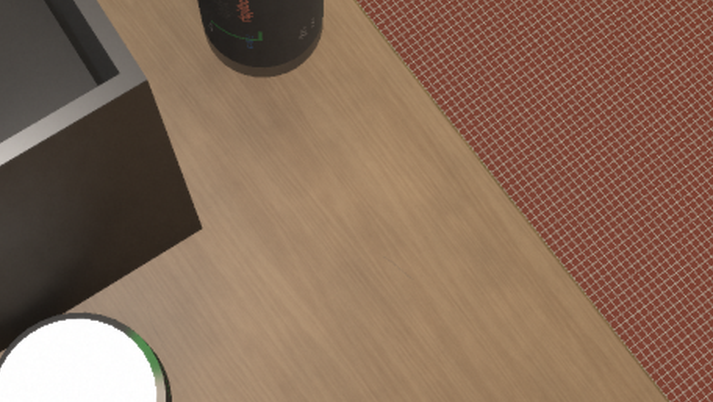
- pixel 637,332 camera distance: 148.9 centimeters.
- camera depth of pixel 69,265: 53.4 centimeters.
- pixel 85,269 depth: 55.5 centimeters.
